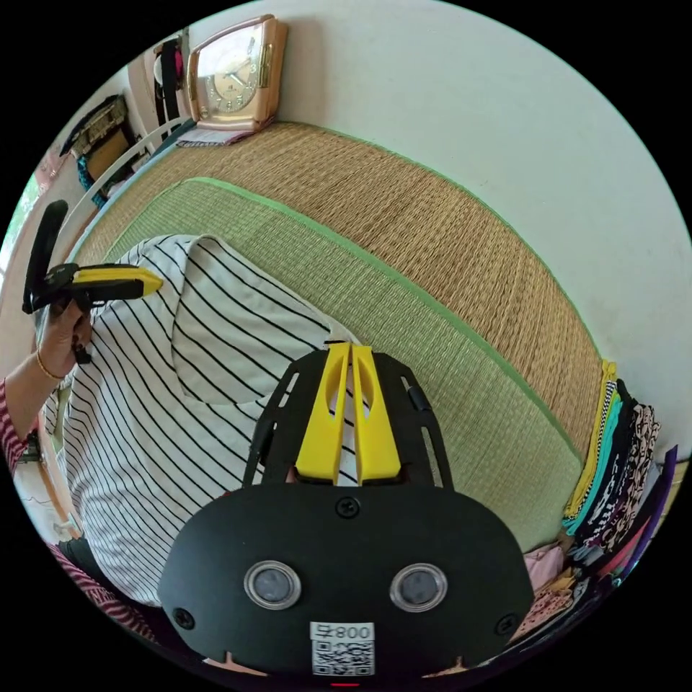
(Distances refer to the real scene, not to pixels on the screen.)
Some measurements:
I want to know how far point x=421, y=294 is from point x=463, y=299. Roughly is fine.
5 centimeters.

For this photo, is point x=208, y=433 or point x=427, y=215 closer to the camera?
Point x=208, y=433.

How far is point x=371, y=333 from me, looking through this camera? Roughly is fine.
19 centimeters.

